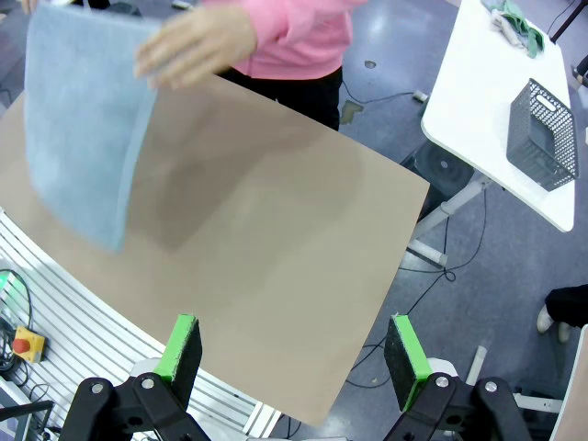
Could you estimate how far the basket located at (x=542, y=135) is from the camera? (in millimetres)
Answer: 882 millimetres
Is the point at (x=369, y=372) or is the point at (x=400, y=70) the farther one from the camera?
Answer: The point at (x=400, y=70)
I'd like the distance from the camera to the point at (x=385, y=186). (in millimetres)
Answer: 737 millimetres
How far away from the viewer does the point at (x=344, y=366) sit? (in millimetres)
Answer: 604 millimetres
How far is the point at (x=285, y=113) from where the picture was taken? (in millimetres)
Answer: 769 millimetres
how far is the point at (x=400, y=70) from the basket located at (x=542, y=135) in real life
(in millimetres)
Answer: 1396 millimetres
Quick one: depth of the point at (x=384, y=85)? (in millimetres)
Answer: 1973 millimetres
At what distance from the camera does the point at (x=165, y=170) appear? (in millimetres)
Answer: 692 millimetres
